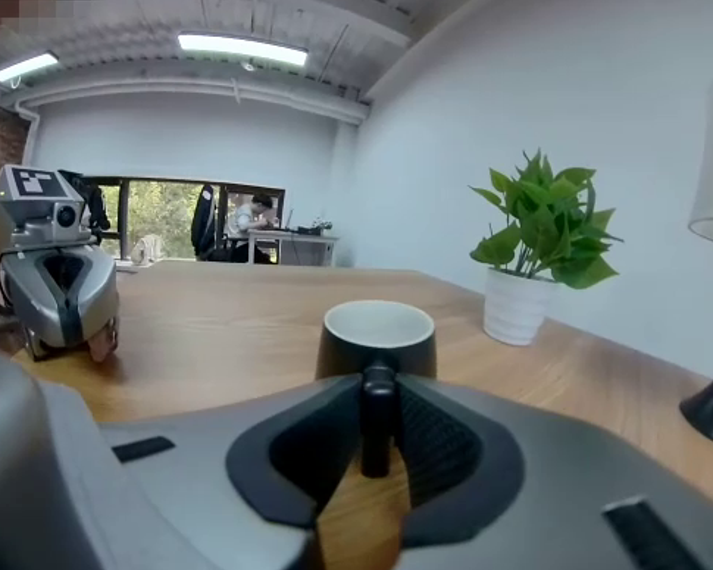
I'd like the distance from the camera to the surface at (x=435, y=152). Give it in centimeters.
127.1cm
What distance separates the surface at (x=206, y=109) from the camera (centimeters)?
208.0cm
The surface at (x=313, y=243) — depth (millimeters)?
2968mm
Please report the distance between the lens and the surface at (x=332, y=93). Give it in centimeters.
246.2cm
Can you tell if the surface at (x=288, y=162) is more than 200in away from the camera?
no
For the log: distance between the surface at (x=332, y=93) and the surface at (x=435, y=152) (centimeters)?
231.9cm
